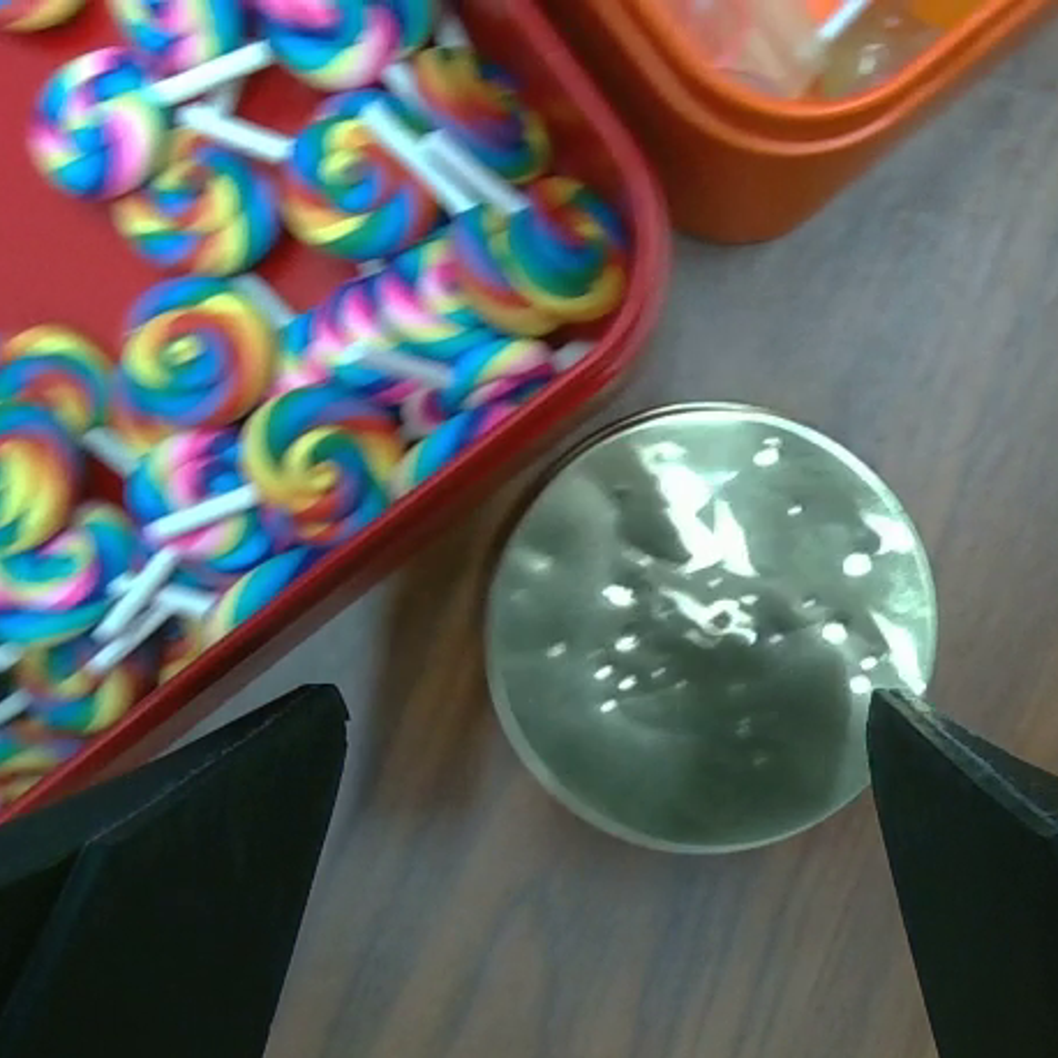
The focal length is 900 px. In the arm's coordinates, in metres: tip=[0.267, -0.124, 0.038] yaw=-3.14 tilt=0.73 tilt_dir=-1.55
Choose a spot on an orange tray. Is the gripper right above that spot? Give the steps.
Orange tray: at (825, 151)
Spot straight below the gripper: (609, 688)
Offset right in the picture ~ 0.029 m
Offset up in the picture ~ 0.080 m
Picture right, in the arm's axes = (cos(yaw), sin(yaw)) = (cos(-3.14), sin(-3.14)) = (-1.000, -0.002)
Picture up, in the arm's axes = (-sin(yaw), cos(yaw)) = (0.002, -1.000)
Move = offset right * picture right + offset up * picture up = 0.029 * (-1.000, -0.002) + 0.080 * (0.002, -1.000) = (-0.029, -0.080) m
Target = tip + move = (0.267, -0.124) + (-0.029, -0.080) = (0.238, -0.204) m
Length of the move = sqrt((-0.029)**2 + (-0.080)**2) = 0.085 m
Lined up (within 0.02 m)? 0.085 >= 0.02, so no
